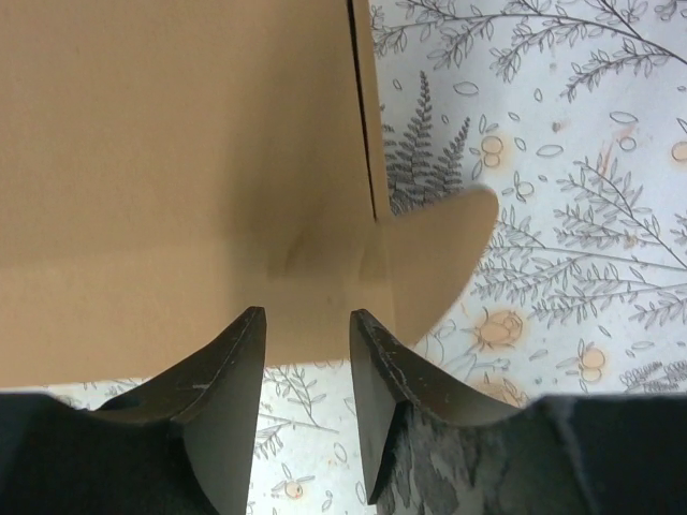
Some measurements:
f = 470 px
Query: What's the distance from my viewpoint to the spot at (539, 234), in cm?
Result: I'd say 21.5 centimeters.
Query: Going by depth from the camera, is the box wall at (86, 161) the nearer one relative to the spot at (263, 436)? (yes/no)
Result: Yes
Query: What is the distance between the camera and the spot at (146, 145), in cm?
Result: Looks like 14.8 centimeters.
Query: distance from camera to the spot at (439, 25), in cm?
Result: Roughly 20.2 centimeters from the viewpoint.
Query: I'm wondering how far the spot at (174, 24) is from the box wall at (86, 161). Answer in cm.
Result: Approximately 5.3 centimeters.
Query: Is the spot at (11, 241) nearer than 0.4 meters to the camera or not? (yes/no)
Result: Yes
